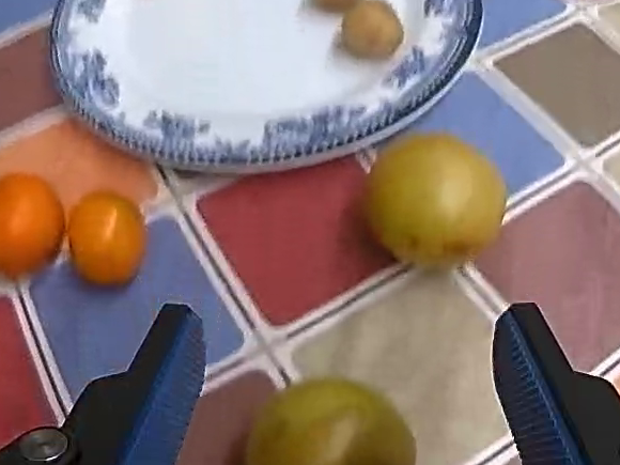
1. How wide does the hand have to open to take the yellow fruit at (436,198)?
0.046m.
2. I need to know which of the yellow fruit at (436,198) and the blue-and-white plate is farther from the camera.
The blue-and-white plate.
